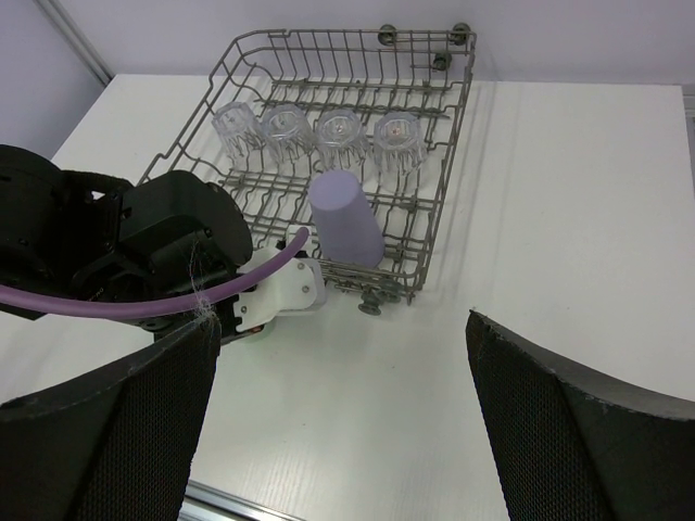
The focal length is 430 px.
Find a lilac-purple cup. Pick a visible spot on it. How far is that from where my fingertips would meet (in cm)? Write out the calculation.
Where the fingertips would meet: at (340, 320), depth ≈ 14.9 cm
Lilac-purple cup: at (349, 230), depth ≈ 49.8 cm
Ahead = object depth − fingertip depth = 49.8 − 14.9 = 34.9 cm
Right of the fingertips ≈ 0.6 cm
Down from the fingertips ≈ -5.7 cm
Total distance = √(ahead² + right² + down²) = √(34.9² + 0.6² + (-5.7)²) = 35.4 cm
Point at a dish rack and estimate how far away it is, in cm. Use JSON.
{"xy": [387, 70], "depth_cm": 75.8}
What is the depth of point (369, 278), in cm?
51.6
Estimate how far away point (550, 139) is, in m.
0.634
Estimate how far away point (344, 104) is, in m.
0.752
